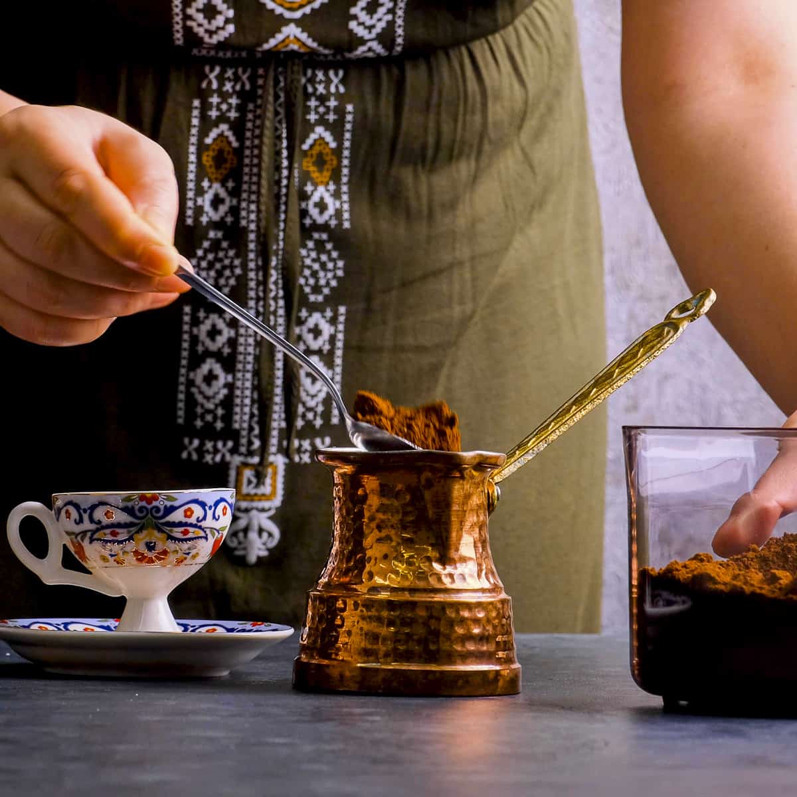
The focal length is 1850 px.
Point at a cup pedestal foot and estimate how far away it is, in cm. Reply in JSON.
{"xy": [147, 615], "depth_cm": 71.5}
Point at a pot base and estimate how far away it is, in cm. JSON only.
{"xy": [406, 678], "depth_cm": 62.0}
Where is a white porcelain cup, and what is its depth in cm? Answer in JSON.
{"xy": [129, 543], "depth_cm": 69.4}
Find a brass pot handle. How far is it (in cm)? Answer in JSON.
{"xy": [604, 385], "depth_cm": 66.0}
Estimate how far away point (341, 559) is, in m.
0.644
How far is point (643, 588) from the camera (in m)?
0.609
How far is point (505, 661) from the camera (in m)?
0.638
